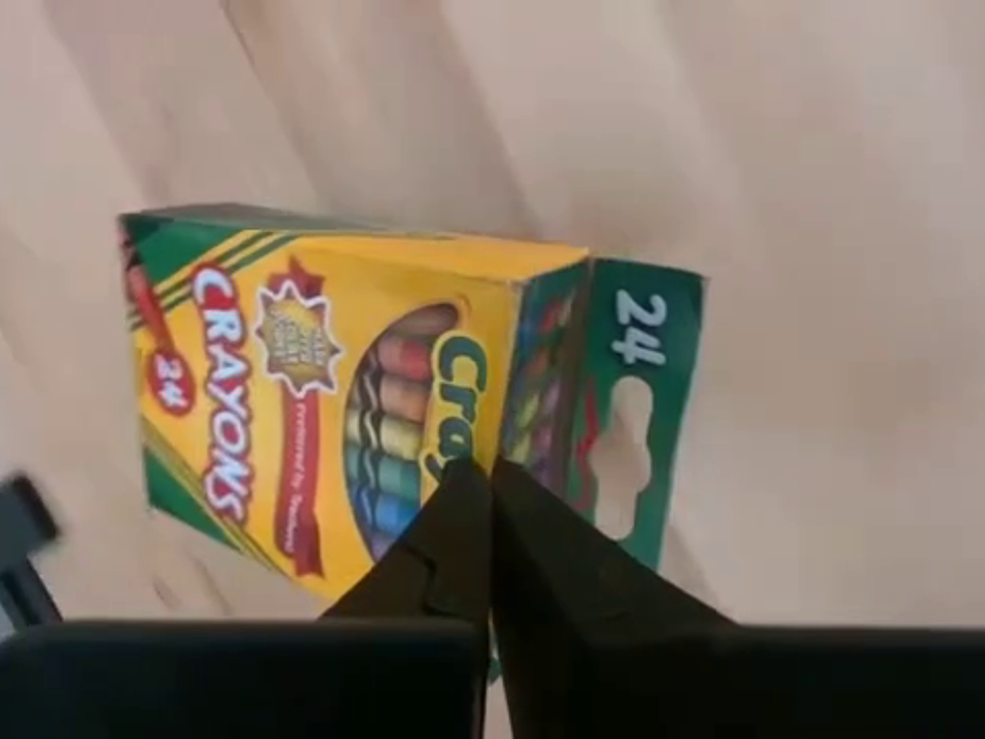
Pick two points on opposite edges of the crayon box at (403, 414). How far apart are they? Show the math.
True span ~ 12.6 cm
Edge pixels: (138, 382), (672, 448)
Span in pixels = sqrt((672 - 138)**2 + (448 - 382)**2) = 538 px
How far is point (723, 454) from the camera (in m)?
0.164
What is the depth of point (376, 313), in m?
0.110
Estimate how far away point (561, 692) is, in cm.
6.3
